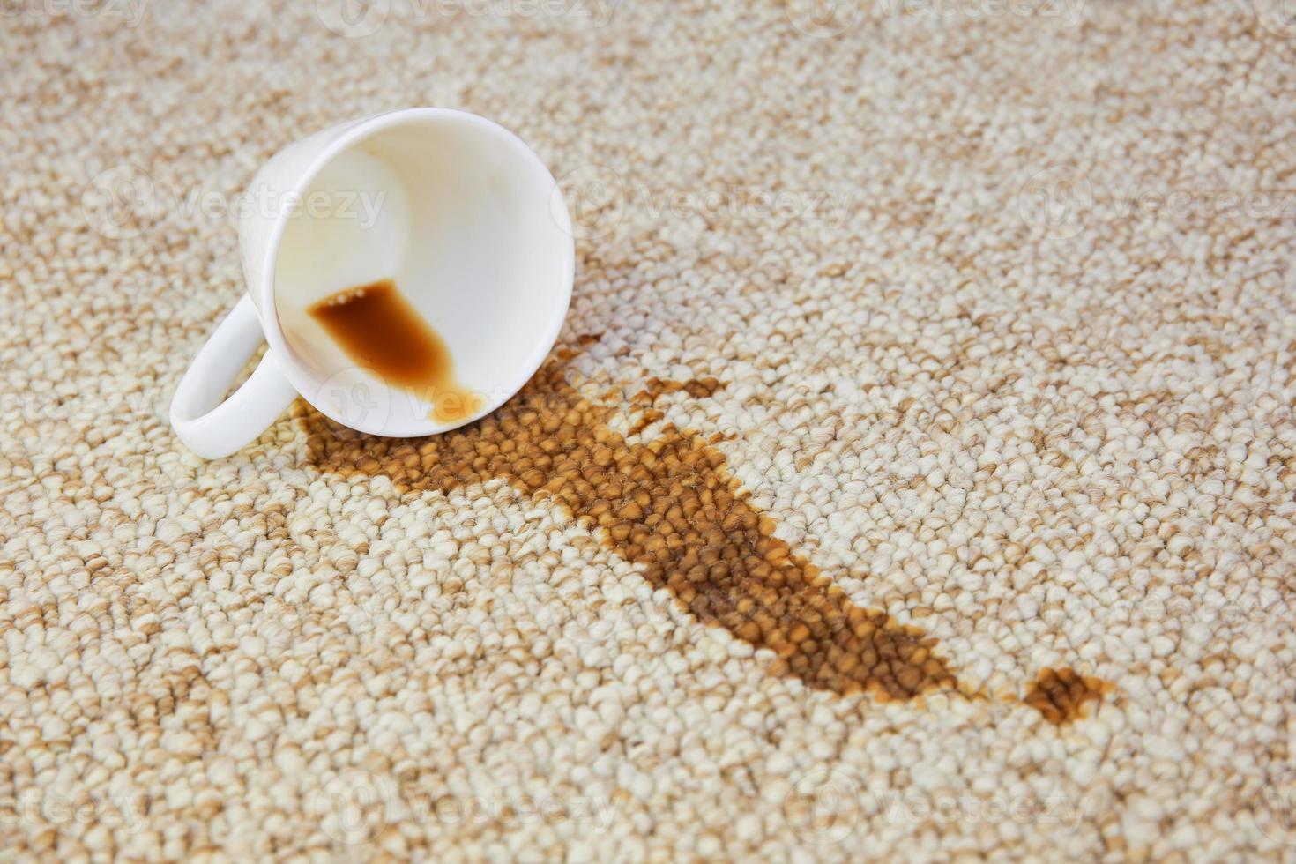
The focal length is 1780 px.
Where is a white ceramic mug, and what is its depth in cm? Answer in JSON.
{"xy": [405, 236], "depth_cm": 48.7}
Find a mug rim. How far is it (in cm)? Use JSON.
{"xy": [300, 189], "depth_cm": 42.7}
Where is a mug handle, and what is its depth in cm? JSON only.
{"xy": [215, 381], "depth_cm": 46.9}
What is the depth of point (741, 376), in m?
0.492
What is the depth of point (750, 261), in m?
0.532
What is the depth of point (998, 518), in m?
0.451
